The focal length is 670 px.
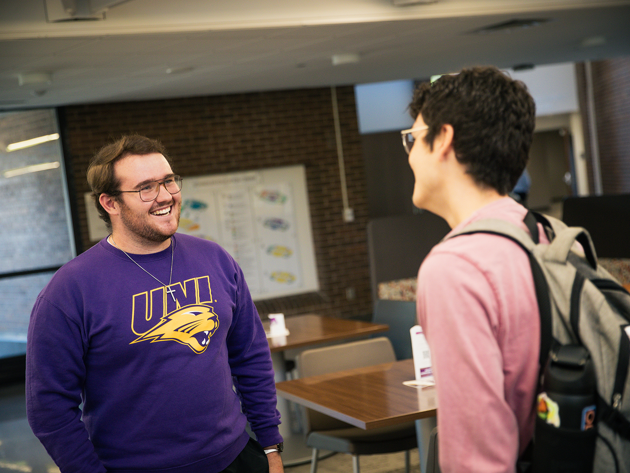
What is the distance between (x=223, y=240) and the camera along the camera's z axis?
809 cm

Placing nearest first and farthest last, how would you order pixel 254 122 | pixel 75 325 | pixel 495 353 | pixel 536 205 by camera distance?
pixel 495 353 < pixel 75 325 < pixel 254 122 < pixel 536 205

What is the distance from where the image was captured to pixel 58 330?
5.42ft

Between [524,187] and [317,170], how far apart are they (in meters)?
2.74

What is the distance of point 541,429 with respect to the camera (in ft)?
3.34

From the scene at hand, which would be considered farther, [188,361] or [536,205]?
[536,205]

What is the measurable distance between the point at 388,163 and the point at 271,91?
6.34 ft

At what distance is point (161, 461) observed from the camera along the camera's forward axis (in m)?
1.71

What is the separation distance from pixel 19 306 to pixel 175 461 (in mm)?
6273

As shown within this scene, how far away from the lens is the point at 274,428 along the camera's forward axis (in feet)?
6.64

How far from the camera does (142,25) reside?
4353mm

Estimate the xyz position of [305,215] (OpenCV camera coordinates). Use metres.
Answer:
(-0.12, -0.26, 8.45)

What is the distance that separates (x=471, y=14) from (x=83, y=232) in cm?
476

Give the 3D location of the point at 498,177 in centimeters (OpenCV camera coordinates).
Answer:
(31, -10, 112)

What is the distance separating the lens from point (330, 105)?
28.1 ft

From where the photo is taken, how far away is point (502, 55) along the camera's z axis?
7518 millimetres

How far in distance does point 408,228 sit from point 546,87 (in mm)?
6770

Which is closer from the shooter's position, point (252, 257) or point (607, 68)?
point (252, 257)

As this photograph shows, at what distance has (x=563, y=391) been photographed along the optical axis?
996 mm

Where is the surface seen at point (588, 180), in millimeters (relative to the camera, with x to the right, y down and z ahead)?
(5398, -1111, 13152)

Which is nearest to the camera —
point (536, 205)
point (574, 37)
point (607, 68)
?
point (574, 37)

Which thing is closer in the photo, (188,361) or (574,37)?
(188,361)

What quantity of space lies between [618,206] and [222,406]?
5.43 m
